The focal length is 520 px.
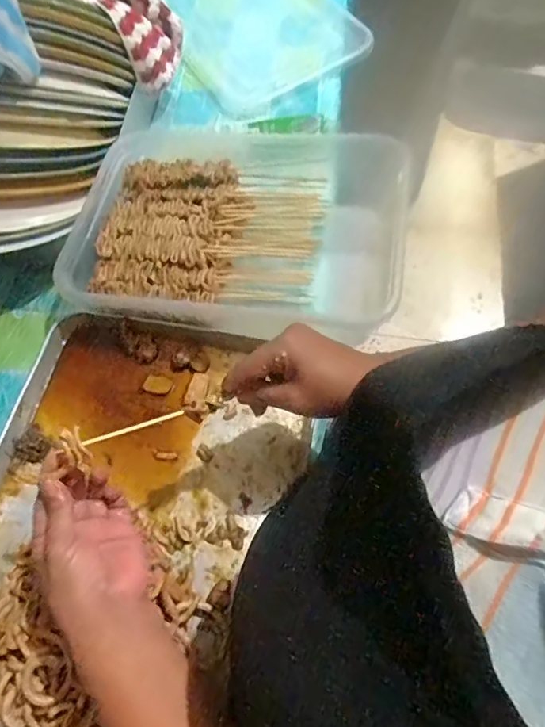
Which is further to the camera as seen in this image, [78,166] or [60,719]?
[78,166]

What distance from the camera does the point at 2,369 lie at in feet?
1.90

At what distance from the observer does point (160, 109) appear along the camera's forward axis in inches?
30.68

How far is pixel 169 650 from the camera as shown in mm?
344

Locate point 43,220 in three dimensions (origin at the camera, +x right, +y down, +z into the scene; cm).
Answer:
(-26.3, -16.3, 57.8)

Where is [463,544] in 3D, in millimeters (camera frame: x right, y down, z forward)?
(73, 70, 204)

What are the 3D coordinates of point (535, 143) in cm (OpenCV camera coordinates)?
(80.0, -67.1, 159.5)

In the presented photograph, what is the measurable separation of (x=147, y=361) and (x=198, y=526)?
0.606 ft

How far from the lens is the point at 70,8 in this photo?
23.16 inches

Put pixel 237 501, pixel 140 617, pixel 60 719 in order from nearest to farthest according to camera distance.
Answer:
1. pixel 140 617
2. pixel 60 719
3. pixel 237 501

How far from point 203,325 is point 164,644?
0.31 meters

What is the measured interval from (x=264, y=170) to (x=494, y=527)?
0.52 metres

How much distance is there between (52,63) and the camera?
22.55 inches

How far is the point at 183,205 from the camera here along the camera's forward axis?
0.59 metres

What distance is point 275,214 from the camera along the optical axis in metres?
0.62

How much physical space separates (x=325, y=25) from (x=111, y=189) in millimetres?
467

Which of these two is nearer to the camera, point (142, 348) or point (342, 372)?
point (342, 372)

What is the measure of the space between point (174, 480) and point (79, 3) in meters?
0.56

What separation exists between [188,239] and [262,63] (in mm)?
396

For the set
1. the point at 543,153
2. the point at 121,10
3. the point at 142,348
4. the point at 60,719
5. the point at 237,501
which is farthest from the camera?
the point at 543,153

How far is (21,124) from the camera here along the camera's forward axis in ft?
1.84

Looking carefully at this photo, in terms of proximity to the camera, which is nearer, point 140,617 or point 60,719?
point 140,617

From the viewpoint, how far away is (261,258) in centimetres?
60.2
